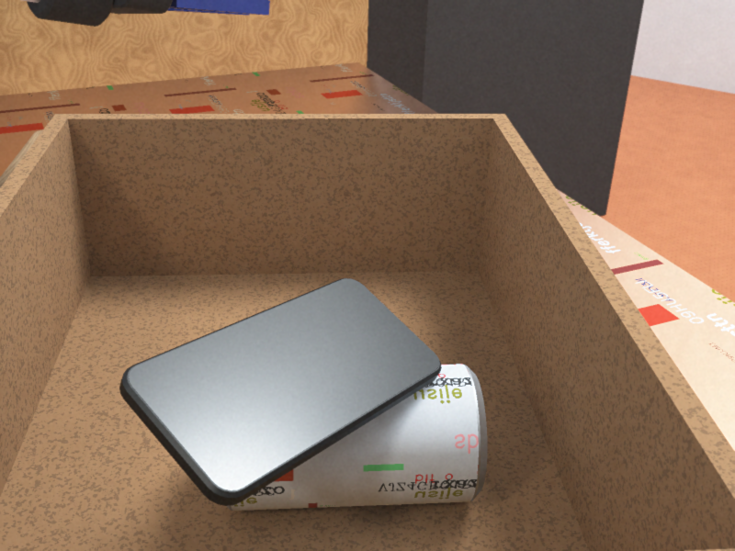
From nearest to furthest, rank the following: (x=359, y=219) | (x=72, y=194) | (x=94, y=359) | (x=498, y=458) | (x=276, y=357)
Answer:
(x=276, y=357), (x=498, y=458), (x=94, y=359), (x=72, y=194), (x=359, y=219)

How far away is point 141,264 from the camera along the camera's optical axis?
610 millimetres

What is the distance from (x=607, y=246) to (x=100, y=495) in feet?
1.442

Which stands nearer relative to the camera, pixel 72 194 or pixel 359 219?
pixel 72 194

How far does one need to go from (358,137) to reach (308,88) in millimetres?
487

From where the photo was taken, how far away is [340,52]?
1.134 meters

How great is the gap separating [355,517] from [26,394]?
7.54 inches

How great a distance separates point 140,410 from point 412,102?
0.744m

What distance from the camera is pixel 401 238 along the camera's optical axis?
617 millimetres

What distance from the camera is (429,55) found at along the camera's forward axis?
1807mm

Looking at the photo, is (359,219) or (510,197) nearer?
(510,197)

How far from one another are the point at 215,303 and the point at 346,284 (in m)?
0.193

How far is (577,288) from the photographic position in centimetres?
41.0

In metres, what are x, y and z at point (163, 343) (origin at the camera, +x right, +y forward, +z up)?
(-0.129, 0.539, -0.043)

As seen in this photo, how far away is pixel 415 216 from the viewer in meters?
0.609

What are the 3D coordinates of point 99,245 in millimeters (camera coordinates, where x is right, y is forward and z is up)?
(-187, 600, 21)

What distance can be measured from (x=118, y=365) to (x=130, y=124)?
0.159m

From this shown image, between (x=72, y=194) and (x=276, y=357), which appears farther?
(x=72, y=194)

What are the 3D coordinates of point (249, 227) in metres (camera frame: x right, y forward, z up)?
(-0.083, 0.603, 0.034)

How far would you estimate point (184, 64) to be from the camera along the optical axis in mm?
1056

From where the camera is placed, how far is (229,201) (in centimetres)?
59.2

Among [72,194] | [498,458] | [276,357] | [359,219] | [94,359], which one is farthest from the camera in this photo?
[359,219]

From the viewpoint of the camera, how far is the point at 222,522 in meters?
0.408
